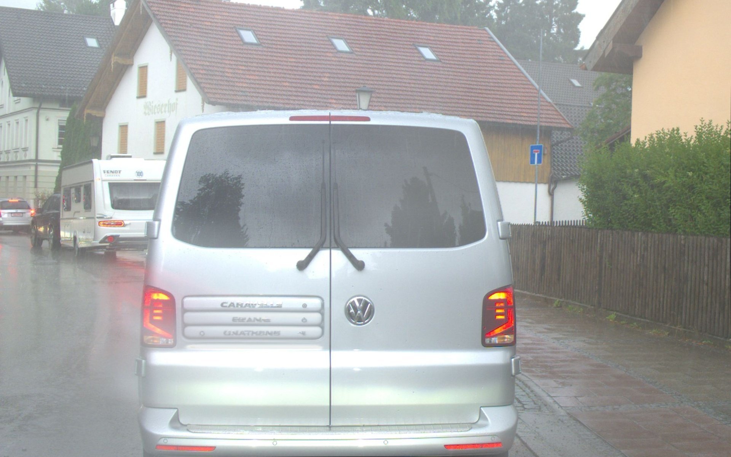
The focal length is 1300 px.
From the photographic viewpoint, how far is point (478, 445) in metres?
5.88

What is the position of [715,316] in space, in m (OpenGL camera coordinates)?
(3.60, -0.94, -13.30)

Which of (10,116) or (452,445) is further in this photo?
(10,116)

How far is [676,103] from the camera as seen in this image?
21.4 meters

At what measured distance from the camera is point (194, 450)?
5.77 metres

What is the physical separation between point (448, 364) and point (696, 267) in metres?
8.48

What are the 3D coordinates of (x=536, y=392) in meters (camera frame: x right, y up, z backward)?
(0.77, -0.75, -5.83)

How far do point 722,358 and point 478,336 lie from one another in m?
7.53

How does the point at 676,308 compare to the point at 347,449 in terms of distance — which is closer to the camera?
the point at 347,449

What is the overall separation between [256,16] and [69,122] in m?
21.9

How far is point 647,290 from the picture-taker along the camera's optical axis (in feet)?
50.3

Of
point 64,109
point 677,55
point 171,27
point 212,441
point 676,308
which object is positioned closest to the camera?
point 212,441

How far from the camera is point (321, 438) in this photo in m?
5.86

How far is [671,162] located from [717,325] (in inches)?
88.9

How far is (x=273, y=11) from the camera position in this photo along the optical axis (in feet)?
170

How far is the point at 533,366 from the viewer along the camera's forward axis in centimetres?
591

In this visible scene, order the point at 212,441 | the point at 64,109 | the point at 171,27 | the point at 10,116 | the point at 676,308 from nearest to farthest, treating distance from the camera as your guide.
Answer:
the point at 212,441
the point at 676,308
the point at 171,27
the point at 64,109
the point at 10,116

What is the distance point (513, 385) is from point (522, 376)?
0.06 m

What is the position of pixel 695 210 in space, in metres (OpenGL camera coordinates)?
(3.62, 0.15, -14.23)

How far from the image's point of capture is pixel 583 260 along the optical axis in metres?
17.6

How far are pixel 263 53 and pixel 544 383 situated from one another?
43504mm

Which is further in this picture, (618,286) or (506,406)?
(618,286)

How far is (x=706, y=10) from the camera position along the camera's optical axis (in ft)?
68.2
